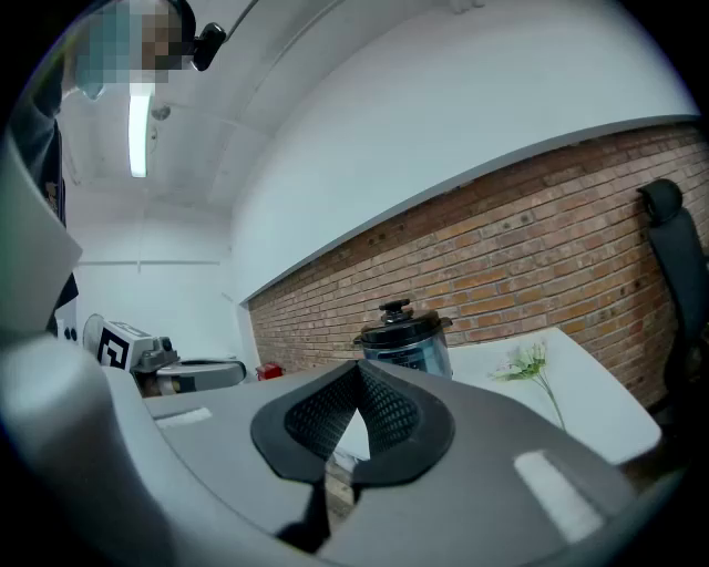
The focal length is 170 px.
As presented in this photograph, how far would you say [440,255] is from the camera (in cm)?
70.9

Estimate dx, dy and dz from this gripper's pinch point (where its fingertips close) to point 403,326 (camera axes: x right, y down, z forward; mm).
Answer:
(123, 60, 288)

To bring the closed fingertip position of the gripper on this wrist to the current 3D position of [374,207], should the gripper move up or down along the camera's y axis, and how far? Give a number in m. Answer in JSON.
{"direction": "up", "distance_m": 0.392}

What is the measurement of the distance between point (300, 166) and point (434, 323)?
1391 millimetres

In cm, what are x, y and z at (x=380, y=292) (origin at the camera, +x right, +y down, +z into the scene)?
(13.2, 7.1, 91.1)

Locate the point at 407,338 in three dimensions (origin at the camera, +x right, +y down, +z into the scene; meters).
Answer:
(0.121, 0.140, 0.381)

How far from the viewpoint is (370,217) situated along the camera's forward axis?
0.763 m

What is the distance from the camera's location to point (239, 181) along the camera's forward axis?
2.142 meters

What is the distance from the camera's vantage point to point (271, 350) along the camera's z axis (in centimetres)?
188.7

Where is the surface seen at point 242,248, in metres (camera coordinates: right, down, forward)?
(-1.583, -0.435, 2.034)

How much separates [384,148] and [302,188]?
2.200ft

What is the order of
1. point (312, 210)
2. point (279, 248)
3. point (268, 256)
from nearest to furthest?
point (312, 210) → point (279, 248) → point (268, 256)

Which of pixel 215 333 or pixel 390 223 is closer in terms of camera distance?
pixel 390 223

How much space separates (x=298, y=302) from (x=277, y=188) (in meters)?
1.078

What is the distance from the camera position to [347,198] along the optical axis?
0.844 meters

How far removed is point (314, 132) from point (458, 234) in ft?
4.242

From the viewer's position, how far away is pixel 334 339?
1.150 metres

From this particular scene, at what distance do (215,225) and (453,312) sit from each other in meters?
3.564

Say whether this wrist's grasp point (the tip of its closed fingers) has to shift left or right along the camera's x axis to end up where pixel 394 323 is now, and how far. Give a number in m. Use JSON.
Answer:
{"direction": "right", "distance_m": 0.110}

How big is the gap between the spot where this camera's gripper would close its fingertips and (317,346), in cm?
130.8

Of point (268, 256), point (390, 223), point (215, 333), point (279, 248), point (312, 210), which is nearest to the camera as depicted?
point (390, 223)

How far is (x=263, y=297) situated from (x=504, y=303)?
2.286 metres

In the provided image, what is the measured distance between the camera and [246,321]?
7.644ft

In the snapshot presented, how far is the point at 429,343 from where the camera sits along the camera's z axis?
0.385 m

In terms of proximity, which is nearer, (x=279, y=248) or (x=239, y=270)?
(x=279, y=248)

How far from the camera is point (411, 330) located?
387mm

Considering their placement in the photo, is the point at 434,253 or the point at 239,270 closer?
the point at 434,253
